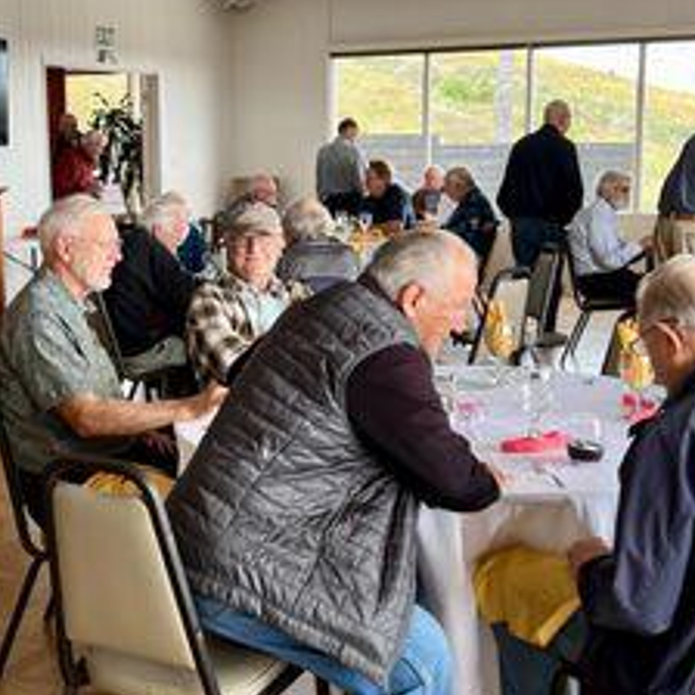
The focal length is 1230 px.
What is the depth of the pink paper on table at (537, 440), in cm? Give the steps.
Opposite edges: (500, 446), (566, 439)
Actual size ≈ 13.9 cm
Size in pixels = √((566 − 500)² + (446 − 439)²) = 66 px
Depth = focal length × actual size ÷ size in pixels = 1230 × 13.9 ÷ 66 = 259.0 cm
